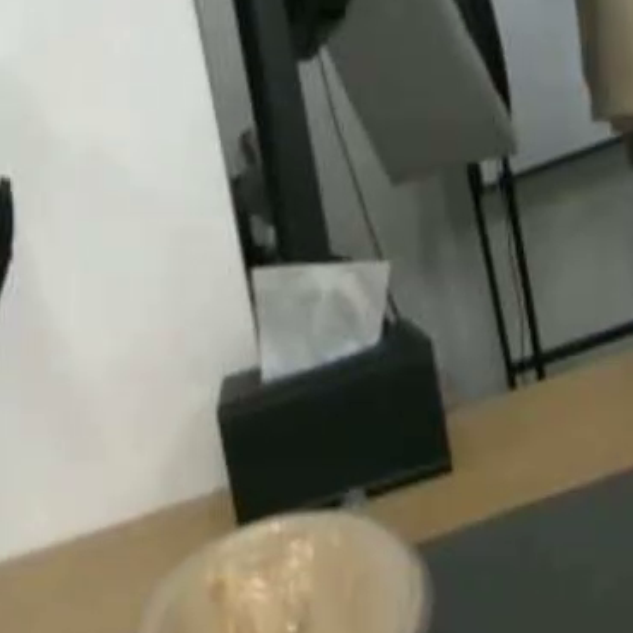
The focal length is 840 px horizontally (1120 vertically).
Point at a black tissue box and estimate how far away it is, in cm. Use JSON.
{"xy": [349, 426], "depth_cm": 73.2}
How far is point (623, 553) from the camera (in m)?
0.55
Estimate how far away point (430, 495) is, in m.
0.71
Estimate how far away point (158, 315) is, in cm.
96.4
